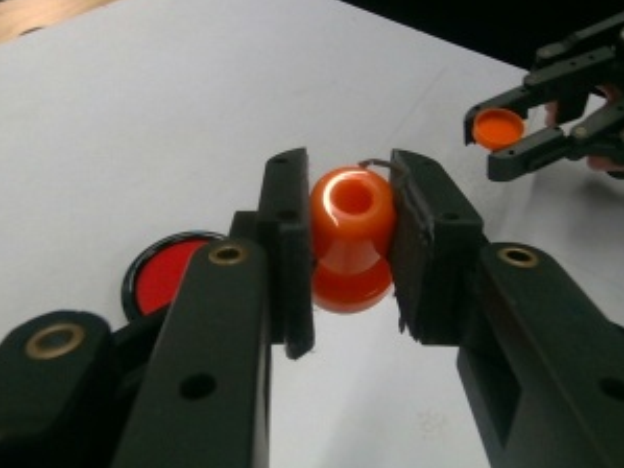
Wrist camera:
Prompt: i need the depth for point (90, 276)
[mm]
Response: 227

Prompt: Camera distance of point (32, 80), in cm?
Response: 32.4

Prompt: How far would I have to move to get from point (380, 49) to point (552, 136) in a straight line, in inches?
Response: 9.9

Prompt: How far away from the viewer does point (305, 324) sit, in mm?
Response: 80

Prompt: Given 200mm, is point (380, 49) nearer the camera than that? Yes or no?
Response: No.

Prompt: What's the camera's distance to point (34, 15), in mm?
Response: 414

